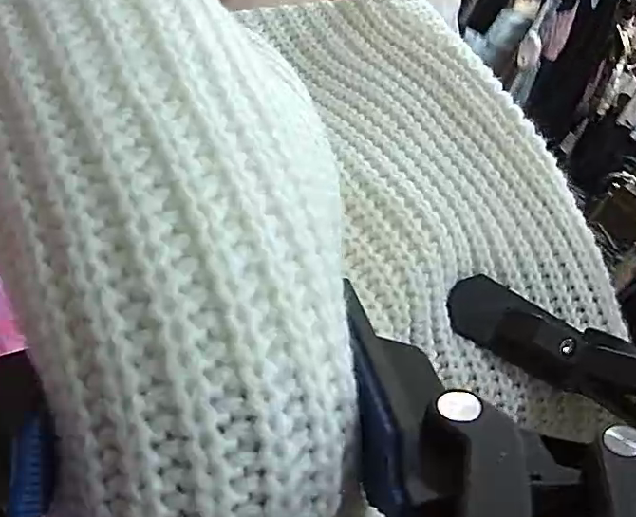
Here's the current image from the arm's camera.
Camera distance of pixel (246, 371)?

The camera sees pixel (246, 371) at a depth of 81 mm.

What distance is there between pixel (77, 371) and the white knit garment located at (150, 214)? (Use NOT_FOUND if it's out of view.)

The distance of pixel (77, 371) from the white knit garment located at (150, 214) is about 25 mm.

